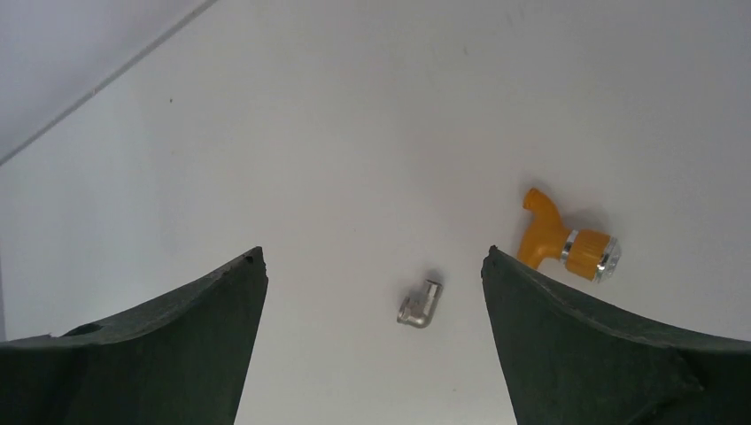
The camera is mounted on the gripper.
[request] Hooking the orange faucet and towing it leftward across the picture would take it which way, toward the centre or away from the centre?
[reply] toward the centre
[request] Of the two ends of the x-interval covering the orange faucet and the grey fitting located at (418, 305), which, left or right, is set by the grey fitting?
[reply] left
